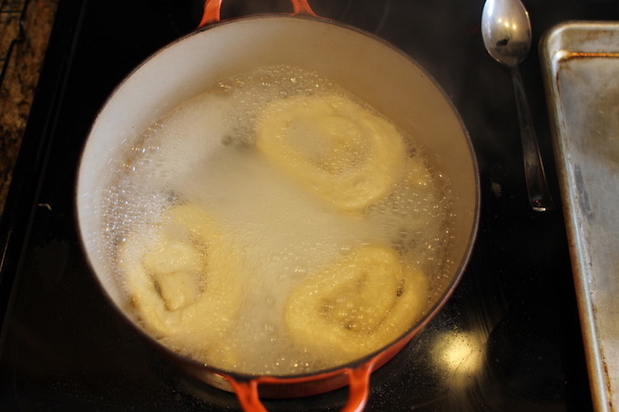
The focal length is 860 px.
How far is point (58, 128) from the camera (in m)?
0.60
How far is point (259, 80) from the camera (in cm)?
60.2
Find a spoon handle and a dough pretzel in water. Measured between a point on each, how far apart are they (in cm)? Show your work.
Spoon handle: at (530, 151), depth ≈ 59.7 cm
Dough pretzel in water: at (331, 148), depth ≈ 57.9 cm
Difference in the image plane ≈ 13.9 cm
Depth difference = 59.7 - 57.9 = 1.8 cm
Distance = √(difference in the image plane² + depth difference²) = √(13.9² + 1.8²) = 14.0 cm
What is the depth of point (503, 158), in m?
0.61
